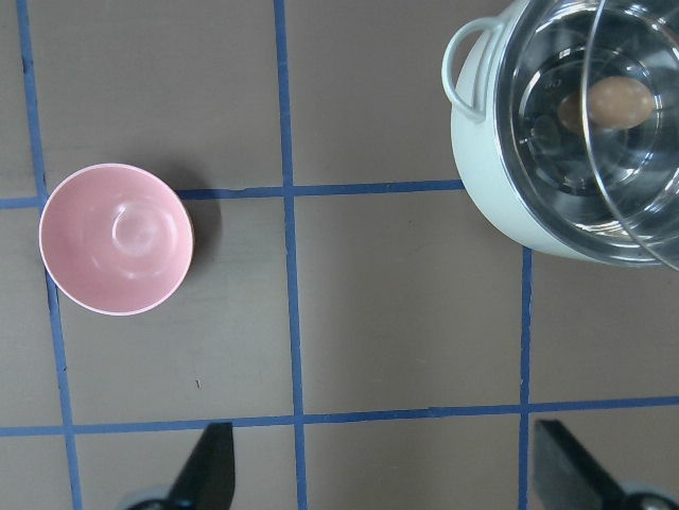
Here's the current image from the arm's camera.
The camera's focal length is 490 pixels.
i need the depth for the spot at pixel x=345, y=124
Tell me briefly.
Estimated at 47.7cm.
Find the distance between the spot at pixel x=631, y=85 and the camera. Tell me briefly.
41.0cm or so.
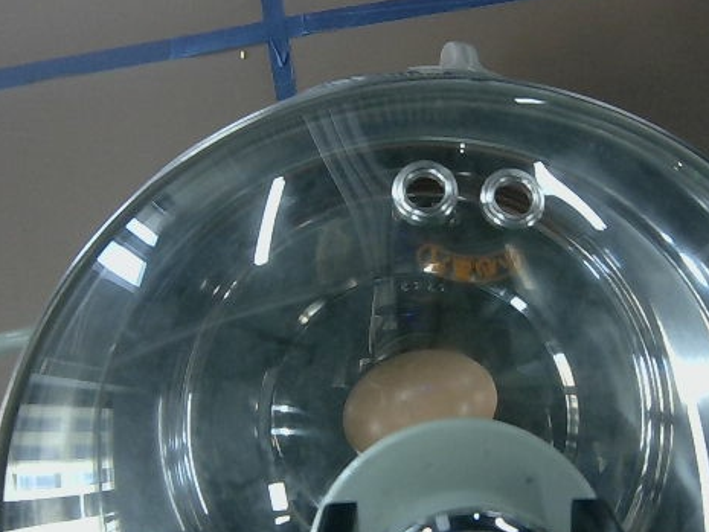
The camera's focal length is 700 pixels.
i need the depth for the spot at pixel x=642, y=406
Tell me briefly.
Estimated at 25.4cm.
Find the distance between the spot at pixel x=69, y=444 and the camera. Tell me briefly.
21.0cm or so.
